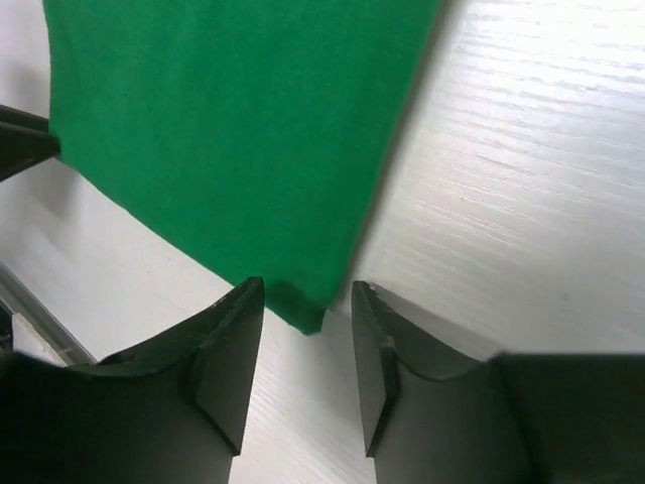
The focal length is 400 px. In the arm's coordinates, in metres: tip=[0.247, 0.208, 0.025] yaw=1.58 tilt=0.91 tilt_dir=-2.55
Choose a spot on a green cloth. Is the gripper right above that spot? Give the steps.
Green cloth: pixel (234, 121)
Going straight down, the gripper lands at: (326, 284)
Error right in the picture ≈ -0.047 m
Error up in the picture ≈ 0.067 m
Picture right, in the arm's axes = (cos(yaw), sin(yaw)) = (cos(1.58), sin(1.58)) = (-0.009, 1.000)
Picture up, in the arm's axes = (-sin(yaw), cos(yaw)) = (-1.000, -0.009)
Move = error right × picture right + error up × picture up = -0.047 × (-0.009, 1.000) + 0.067 × (-1.000, -0.009) = (-0.067, -0.048) m
Goal = tip + move = (0.247, 0.208) + (-0.067, -0.048) = (0.180, 0.160) m
Length of the move = √((-0.067)² + (-0.048)²) = 0.082 m
Lined up (within 0.02 m)? 0.082 ≥ 0.02, so no
